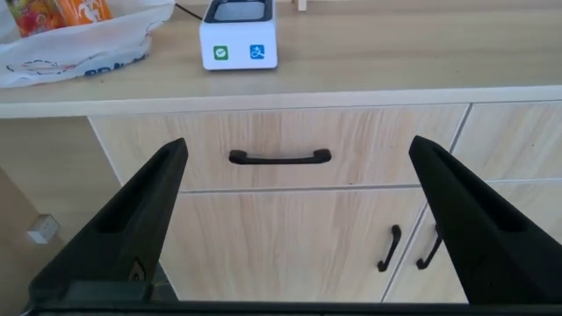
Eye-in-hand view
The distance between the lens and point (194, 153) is 15 in.
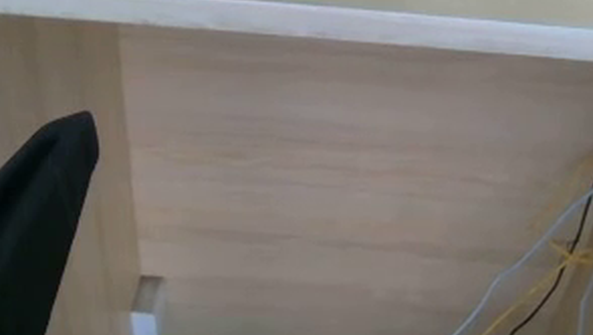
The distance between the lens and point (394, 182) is 39 in.
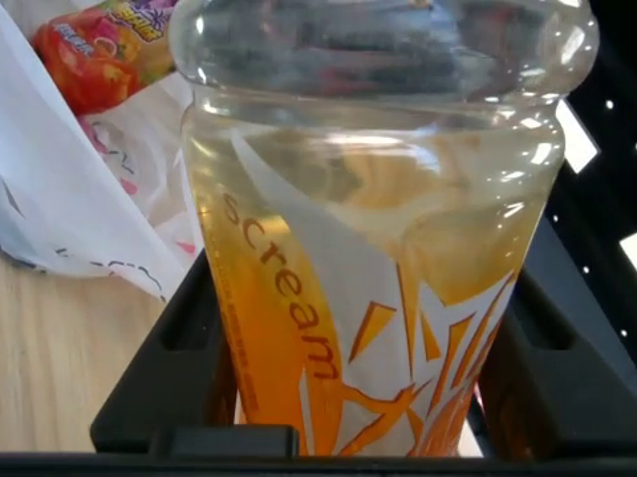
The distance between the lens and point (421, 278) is 3 in.
